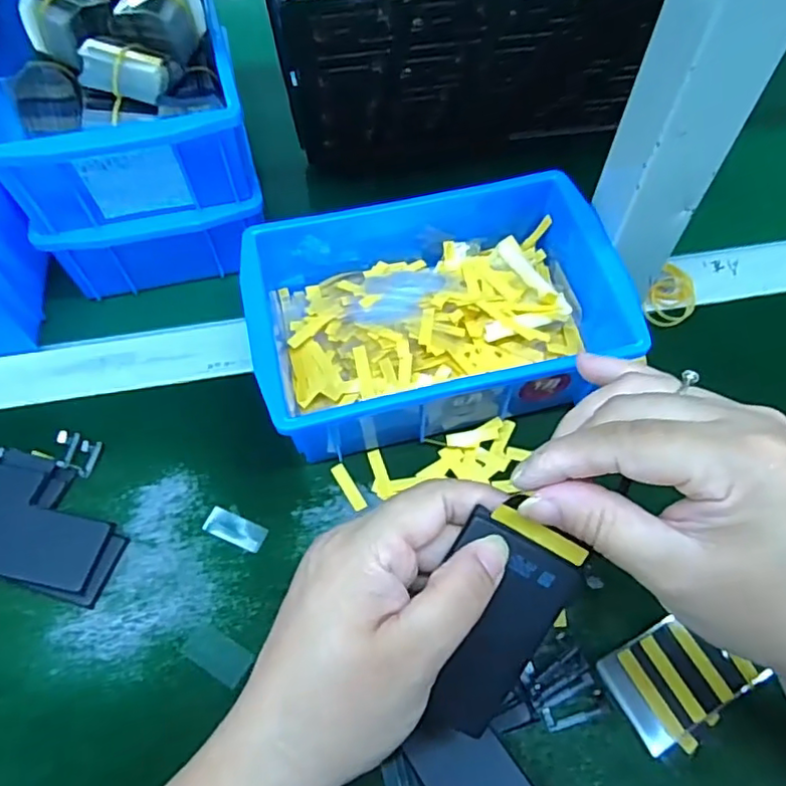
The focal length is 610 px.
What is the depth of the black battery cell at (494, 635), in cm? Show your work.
Opposite edges: (541, 525), (422, 730)
Real size ≈ 8.7 cm
Size in the image = √((541 − 422)² + (730 − 525)²) = 237 px
Distance from the camera = focal length × real size ÷ size in the image = 610 × 8.7 ÷ 237 = 22.4 cm
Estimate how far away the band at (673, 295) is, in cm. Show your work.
Opposite edges: (669, 262), (669, 327)
Real size ≈ 4.3 cm
Size in the image = 327 − 262 = 65 px
Distance from the camera = focal length × real size ÷ size in the image = 610 × 4.3 ÷ 65 = 40.4 cm
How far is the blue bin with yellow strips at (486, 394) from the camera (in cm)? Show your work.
Opposite edges: (250, 361), (629, 271)
Real size ≈ 23.1 cm
Size in the image = √((629 − 250)² + (361 − 271)²) = 390 px
Distance from the camera = focal length × real size ÷ size in the image = 610 × 23.1 ÷ 390 = 36.1 cm
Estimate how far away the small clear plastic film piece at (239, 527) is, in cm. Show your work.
Opposite edges: (207, 516), (263, 542)
Real size ≈ 3.3 cm
Size in the image = √((263 − 207)² + (542 − 516)²) = 62 px
Distance from the camera = focal length × real size ÷ size in the image = 610 × 3.3 ÷ 62 = 32.5 cm
